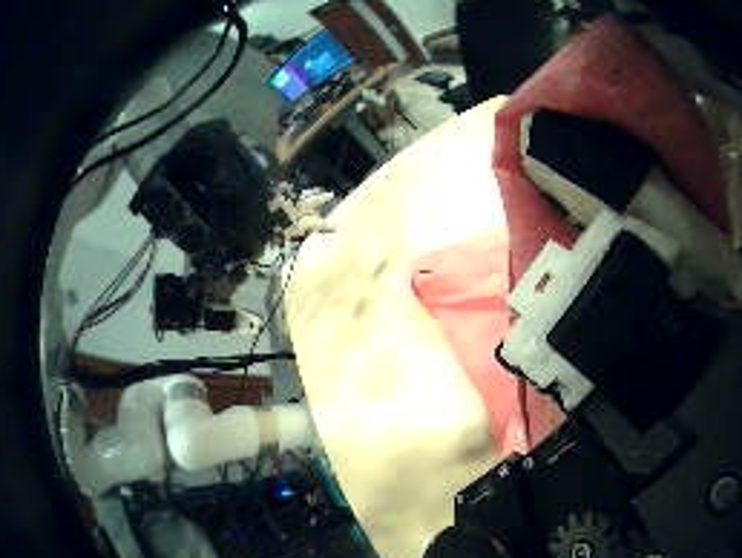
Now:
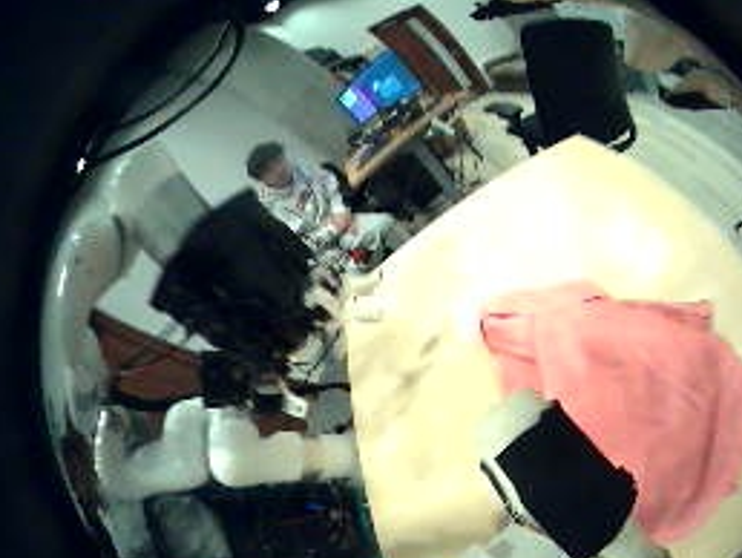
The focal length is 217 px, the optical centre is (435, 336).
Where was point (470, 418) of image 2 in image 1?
[412, 351]
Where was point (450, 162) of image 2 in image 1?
[382, 134]
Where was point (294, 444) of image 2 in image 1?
[248, 417]
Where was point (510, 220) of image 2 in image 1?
[434, 169]
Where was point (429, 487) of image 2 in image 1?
[386, 431]
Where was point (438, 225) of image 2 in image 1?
[372, 181]
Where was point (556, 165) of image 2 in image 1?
[479, 120]
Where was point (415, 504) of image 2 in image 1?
[376, 453]
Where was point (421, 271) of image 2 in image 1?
[353, 228]
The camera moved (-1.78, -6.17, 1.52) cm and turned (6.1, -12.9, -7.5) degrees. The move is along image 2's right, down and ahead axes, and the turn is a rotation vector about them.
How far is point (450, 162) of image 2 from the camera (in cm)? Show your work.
Same point in image 1: (382, 134)
Lens distortion: too large to triangulate
Depth: about 192.3 cm
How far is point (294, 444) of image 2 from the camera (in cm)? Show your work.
Same point in image 1: (248, 417)
Lens distortion: too large to triangulate
Depth: about 32.1 cm
